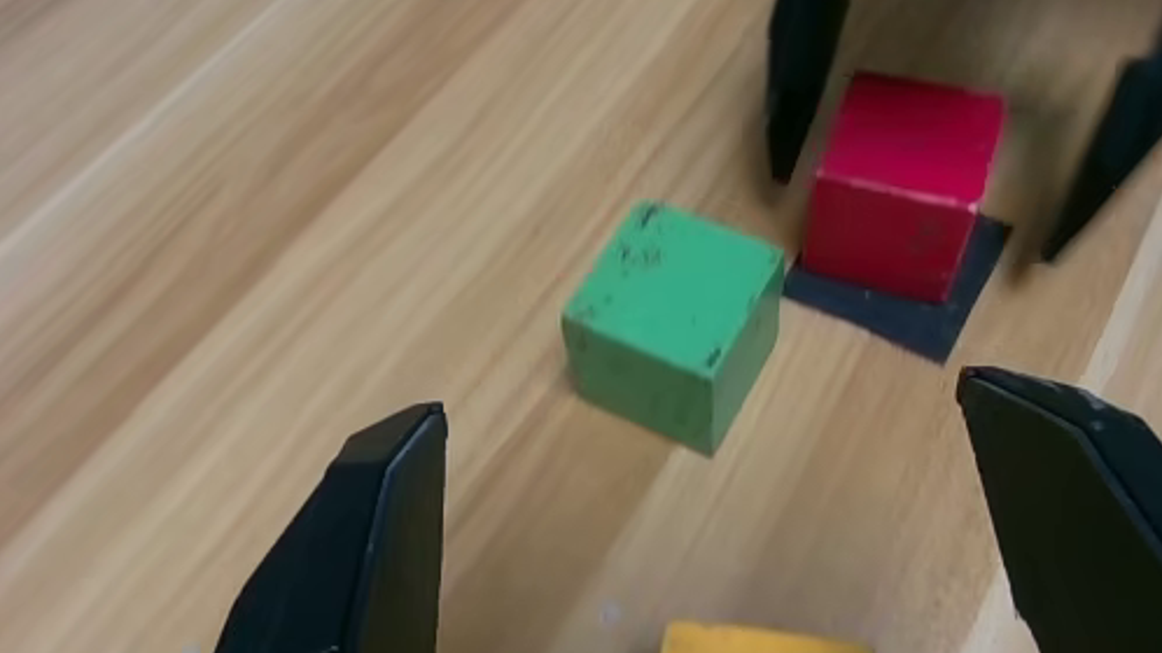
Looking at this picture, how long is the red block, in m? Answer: 0.055 metres.
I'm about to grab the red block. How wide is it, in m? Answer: 0.039 metres.
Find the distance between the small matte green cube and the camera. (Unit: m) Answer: 0.208 metres.
